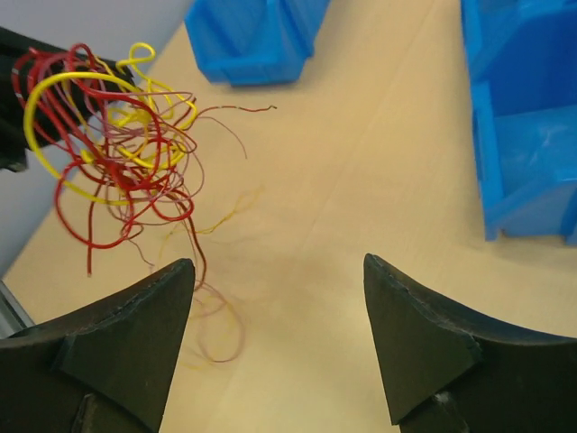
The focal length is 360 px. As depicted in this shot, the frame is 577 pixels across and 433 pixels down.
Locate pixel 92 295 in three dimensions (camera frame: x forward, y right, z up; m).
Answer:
(0.504, -0.282, -0.109)

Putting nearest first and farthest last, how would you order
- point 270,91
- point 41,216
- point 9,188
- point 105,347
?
point 105,347, point 270,91, point 9,188, point 41,216

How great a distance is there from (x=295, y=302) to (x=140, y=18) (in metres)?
0.664

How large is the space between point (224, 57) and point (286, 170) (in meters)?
0.223

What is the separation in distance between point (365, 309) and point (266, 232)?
14.8 centimetres

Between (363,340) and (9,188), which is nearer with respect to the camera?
(363,340)

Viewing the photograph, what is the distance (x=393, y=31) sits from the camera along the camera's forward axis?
470 millimetres

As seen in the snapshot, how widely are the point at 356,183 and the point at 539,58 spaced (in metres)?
0.191

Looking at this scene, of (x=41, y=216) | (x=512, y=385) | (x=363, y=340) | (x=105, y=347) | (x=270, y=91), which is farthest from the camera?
(x=41, y=216)

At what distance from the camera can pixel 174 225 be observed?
1.611 feet

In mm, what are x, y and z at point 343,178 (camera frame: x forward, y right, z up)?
(404, 61, 46)

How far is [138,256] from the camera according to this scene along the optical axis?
0.496m

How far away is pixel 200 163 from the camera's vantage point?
0.522 meters

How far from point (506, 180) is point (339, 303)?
19.2 cm

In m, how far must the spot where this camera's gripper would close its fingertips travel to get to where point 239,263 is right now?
0.275

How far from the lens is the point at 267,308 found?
37.6 cm

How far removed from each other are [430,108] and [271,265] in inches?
9.77

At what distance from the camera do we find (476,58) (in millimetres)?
316

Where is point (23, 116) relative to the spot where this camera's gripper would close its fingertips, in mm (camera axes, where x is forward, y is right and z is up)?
(81, -169, 86)

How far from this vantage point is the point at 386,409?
290 millimetres

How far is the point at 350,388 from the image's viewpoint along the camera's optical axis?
0.309 meters

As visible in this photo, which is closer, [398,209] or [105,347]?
[105,347]

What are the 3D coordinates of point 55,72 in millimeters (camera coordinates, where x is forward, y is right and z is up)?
(227, -152, 95)

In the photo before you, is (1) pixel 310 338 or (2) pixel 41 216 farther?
(2) pixel 41 216

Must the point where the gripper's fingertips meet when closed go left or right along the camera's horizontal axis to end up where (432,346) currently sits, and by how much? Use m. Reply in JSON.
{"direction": "right", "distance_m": 0.037}

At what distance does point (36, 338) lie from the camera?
0.068 m

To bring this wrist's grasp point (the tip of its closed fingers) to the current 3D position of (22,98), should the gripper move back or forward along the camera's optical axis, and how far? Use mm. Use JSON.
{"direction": "forward", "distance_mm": 63}
